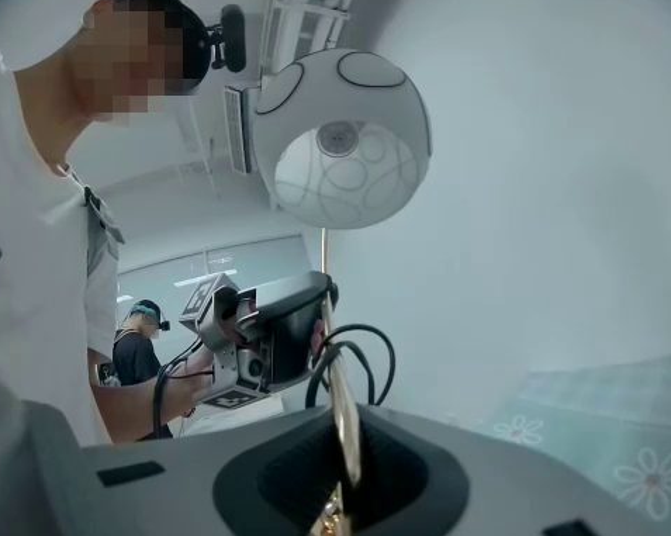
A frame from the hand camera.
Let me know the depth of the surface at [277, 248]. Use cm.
It's roughly 258.8 centimetres from the lens.

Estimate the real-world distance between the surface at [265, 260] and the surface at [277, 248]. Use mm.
Straight line: 223 millimetres.

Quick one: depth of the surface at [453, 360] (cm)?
Somewhere near 98.4 centimetres.

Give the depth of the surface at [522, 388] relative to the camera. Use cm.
It's about 52.5 centimetres away.

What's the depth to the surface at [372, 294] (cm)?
Estimated at 176.8 centimetres.

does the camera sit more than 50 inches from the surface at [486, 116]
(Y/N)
N

